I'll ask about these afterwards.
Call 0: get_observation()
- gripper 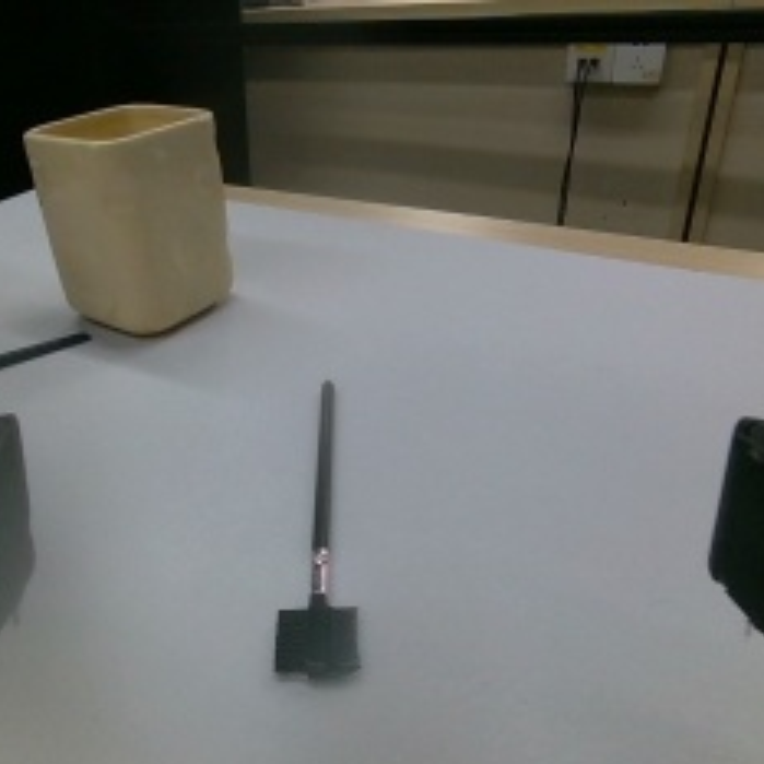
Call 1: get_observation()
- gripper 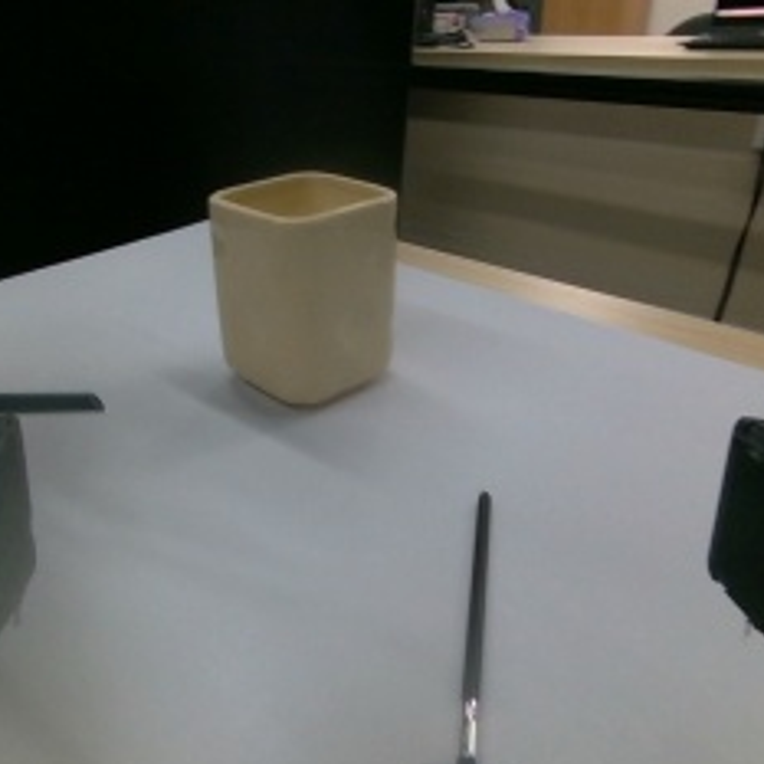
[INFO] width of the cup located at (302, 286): 98 mm.
